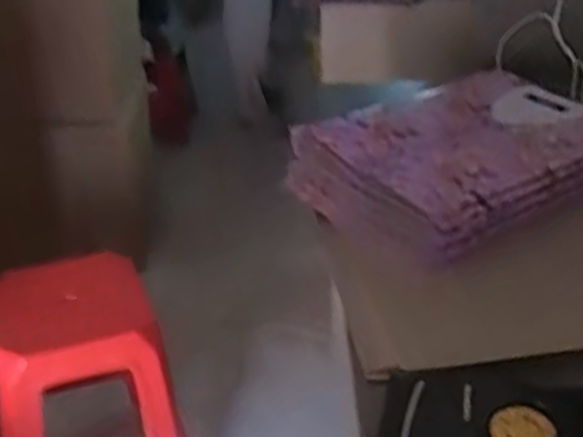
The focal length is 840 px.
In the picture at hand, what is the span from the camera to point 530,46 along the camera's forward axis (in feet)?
4.953

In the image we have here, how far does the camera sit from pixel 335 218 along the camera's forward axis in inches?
45.91

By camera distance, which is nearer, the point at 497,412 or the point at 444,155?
the point at 497,412

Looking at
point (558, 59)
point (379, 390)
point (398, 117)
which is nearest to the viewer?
point (379, 390)

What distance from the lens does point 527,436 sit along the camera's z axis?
75.3 centimetres

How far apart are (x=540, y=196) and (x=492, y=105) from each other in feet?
0.617

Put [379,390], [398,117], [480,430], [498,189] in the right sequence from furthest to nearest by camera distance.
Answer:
[398,117] → [498,189] → [379,390] → [480,430]

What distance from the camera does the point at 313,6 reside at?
228.1 centimetres

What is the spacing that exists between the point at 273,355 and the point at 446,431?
1.189 metres

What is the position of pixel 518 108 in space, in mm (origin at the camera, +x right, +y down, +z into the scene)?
(336, -163, 1258)

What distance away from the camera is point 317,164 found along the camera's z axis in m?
1.207

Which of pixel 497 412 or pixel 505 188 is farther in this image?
pixel 505 188

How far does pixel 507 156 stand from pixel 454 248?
17.2cm

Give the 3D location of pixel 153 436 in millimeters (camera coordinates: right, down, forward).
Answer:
(-251, 397, 1516)

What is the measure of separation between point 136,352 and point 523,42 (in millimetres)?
875

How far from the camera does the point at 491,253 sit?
115.0 centimetres

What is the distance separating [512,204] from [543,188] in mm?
50

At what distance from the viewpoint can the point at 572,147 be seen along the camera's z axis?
112.5 cm

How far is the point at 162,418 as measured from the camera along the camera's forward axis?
59.45 inches

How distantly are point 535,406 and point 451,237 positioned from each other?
0.289 m

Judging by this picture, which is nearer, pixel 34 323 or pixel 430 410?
pixel 430 410

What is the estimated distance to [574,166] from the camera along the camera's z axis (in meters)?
1.126

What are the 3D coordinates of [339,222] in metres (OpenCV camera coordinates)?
(0.066, 0.005, 1.167)
